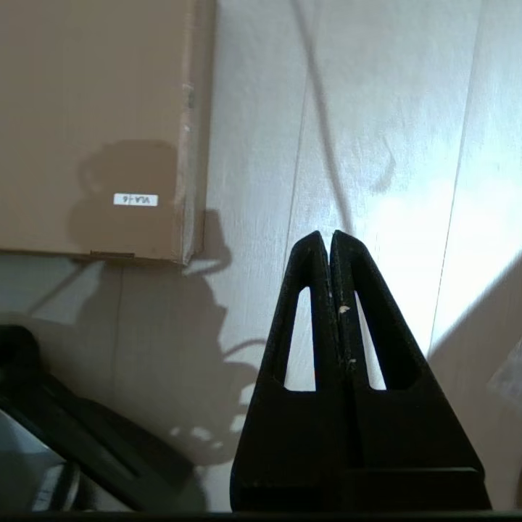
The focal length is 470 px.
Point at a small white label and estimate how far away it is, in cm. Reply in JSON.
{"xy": [130, 200], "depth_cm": 46.8}
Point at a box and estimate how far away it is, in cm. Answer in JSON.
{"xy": [17, 109], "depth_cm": 45.9}
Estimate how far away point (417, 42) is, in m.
0.636
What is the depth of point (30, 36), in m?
0.461
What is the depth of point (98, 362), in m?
0.621
